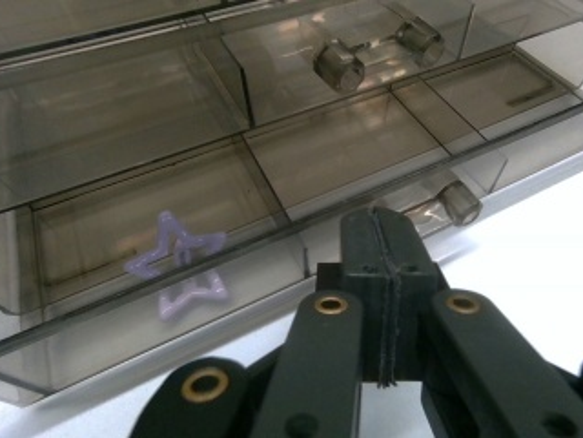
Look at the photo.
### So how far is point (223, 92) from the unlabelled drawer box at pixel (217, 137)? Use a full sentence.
The unlabelled drawer box at pixel (217, 137) lies at a distance from point (223, 92) of about 1.3 centimetres.

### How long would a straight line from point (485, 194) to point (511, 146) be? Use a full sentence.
The actual distance between point (485, 194) and point (511, 146) is close to 2.3 centimetres.

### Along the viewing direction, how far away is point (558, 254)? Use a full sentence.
As far as I can tell, point (558, 254) is 12.3 centimetres from the camera.

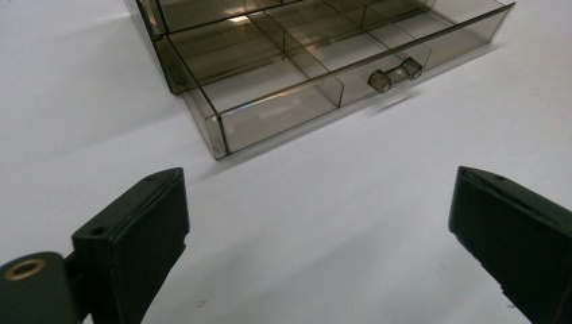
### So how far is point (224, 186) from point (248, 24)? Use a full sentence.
Point (248, 24) lies at a distance from point (224, 186) of about 10.3 centimetres.

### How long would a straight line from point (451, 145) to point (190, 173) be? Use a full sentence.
The actual distance between point (451, 145) and point (190, 173) is close to 14.1 centimetres.

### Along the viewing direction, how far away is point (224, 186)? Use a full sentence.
As far as I can tell, point (224, 186) is 14.4 centimetres from the camera.

